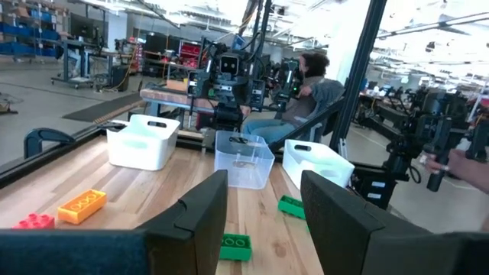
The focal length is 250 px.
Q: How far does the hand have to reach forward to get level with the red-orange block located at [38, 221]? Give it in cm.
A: 17.3 cm.
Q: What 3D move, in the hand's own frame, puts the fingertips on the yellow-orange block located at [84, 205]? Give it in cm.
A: Left 26.2 cm, then down 17.1 cm, then forward 22.5 cm.
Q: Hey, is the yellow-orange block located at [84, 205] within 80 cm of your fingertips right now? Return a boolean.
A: True
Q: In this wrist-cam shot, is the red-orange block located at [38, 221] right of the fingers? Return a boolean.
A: False
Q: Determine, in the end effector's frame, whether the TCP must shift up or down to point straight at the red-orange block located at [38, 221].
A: Down.
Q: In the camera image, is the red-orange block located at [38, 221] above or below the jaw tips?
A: Below.
